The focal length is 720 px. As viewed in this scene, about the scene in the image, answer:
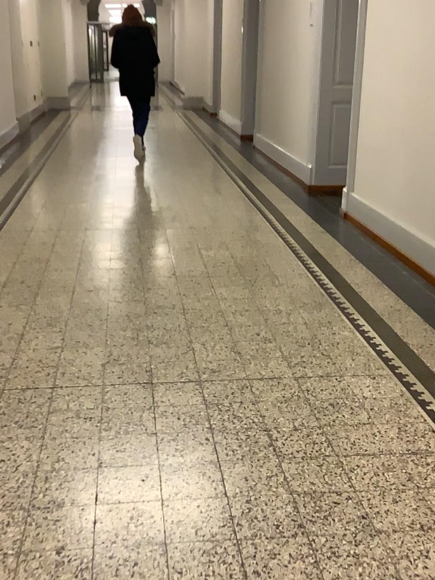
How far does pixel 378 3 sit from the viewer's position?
15.4ft

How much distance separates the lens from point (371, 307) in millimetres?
3765

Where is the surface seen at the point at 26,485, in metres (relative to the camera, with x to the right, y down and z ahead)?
(-0.60, 0.61, 2.27)

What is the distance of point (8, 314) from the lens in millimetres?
3594

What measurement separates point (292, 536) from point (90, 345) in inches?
59.3

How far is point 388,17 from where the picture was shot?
15.2 ft

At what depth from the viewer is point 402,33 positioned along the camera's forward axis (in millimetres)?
4555

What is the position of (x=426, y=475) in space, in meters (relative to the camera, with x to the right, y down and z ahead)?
(0.66, 0.59, 2.36)

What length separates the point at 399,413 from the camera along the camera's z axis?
9.01 feet

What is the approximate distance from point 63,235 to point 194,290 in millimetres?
1371

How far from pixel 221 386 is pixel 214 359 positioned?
0.85 ft

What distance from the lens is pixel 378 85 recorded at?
15.8 ft

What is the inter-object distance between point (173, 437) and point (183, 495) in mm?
339

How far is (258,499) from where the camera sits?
2.23m

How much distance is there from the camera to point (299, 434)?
2.60 meters

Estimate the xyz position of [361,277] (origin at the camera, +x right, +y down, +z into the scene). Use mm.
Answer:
(833, -77, 4230)
